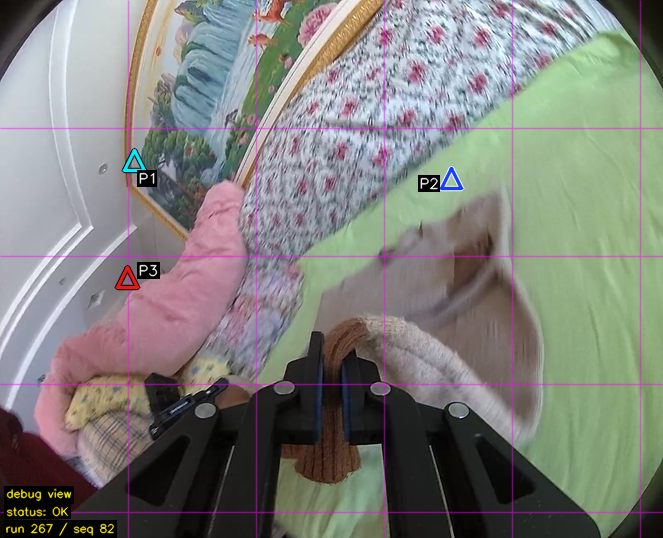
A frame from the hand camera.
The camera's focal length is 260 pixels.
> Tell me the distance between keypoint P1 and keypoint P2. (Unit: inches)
~71.9 in
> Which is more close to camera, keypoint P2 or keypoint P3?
Keypoint P2
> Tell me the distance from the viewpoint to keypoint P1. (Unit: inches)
~47.7 in
